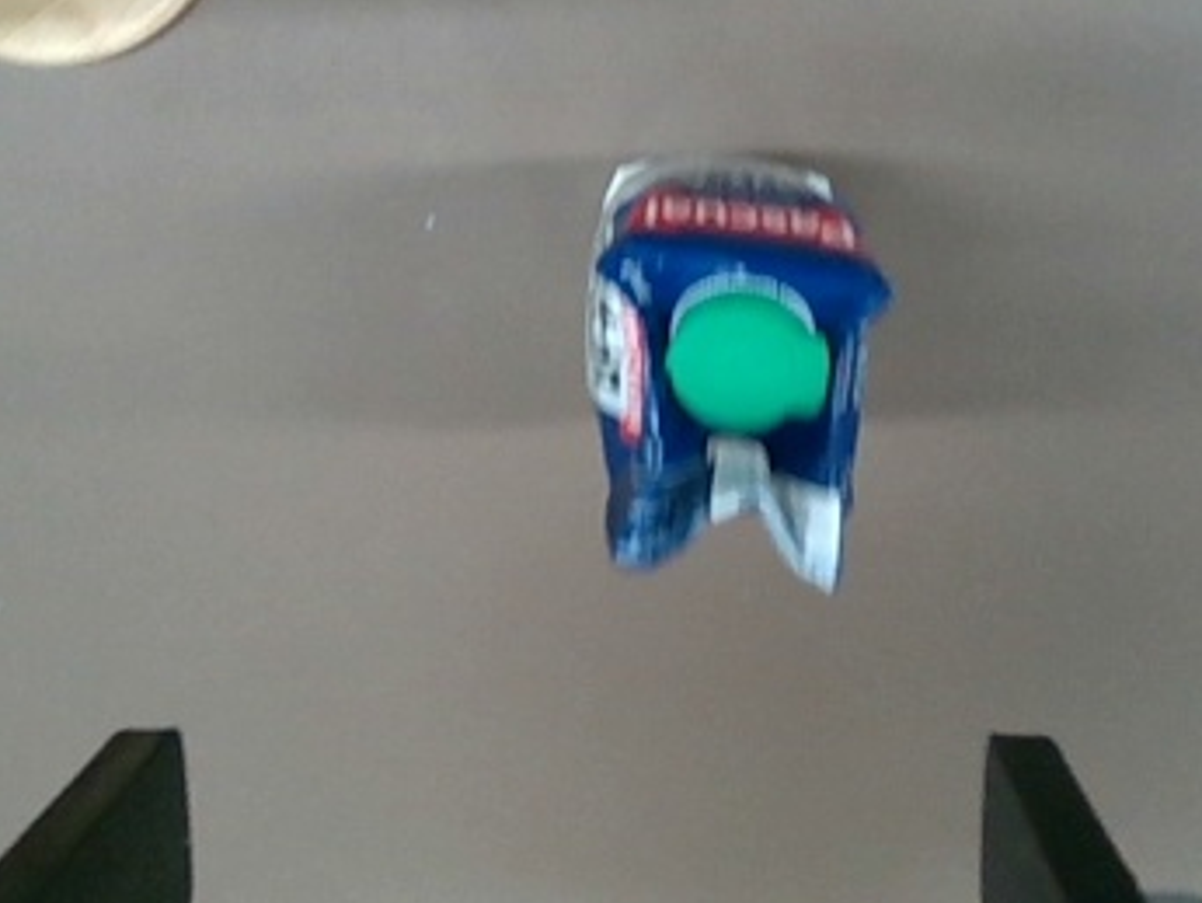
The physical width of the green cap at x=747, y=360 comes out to 4 cm.
